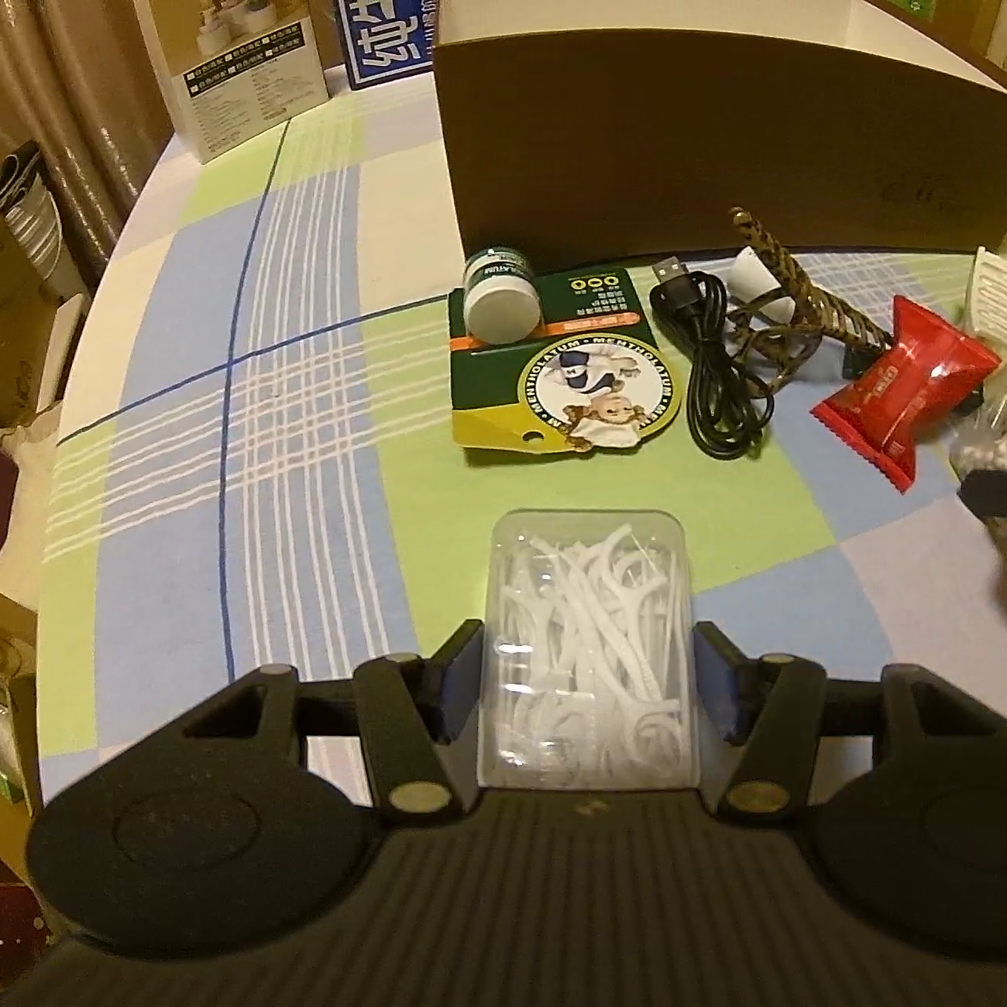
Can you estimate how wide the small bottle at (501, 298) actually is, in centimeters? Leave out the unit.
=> 3.0
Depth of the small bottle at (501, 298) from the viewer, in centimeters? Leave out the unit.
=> 22.3
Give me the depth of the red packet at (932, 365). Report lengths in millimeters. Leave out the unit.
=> 187
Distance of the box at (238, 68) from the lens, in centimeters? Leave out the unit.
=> 30.9
